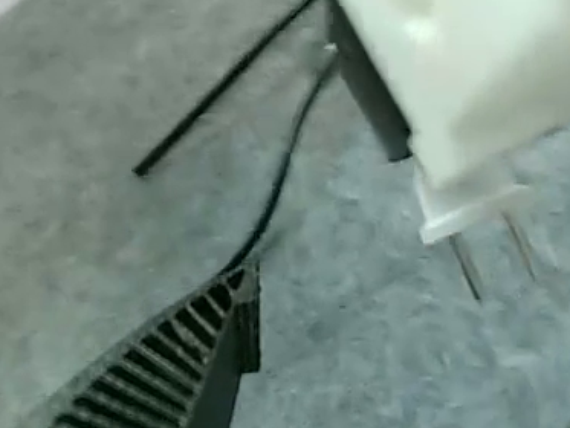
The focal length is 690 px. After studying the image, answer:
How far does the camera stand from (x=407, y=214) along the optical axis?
0.235m

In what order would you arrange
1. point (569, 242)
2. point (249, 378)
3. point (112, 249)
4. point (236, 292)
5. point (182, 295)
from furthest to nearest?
point (112, 249), point (182, 295), point (249, 378), point (569, 242), point (236, 292)

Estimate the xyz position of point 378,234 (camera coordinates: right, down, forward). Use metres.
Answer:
(0.032, 0.007, 0.237)

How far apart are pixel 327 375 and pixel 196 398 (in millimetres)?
131

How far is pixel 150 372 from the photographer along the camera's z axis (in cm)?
10.0

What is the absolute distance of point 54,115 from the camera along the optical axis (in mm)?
341

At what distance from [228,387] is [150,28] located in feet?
0.864

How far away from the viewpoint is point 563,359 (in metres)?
0.196

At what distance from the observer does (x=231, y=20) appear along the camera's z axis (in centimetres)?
31.9

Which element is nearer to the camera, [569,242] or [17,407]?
[569,242]

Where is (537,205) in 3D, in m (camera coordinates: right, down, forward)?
(0.080, -0.003, 0.218)

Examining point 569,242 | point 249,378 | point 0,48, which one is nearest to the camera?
point 569,242

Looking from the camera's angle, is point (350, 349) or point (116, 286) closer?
point (350, 349)

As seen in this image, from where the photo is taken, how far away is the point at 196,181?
0.927 ft

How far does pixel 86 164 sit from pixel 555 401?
21.8cm

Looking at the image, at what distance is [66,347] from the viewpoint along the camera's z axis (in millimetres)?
272

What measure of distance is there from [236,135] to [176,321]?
181mm

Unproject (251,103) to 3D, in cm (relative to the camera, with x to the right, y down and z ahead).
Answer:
(-1.4, -4.7, 28.9)

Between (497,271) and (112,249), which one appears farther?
(112,249)

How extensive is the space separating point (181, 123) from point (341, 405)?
0.143 m

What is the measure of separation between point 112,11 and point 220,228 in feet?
0.530

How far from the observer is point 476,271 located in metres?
0.216

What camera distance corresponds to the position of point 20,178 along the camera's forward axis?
330mm
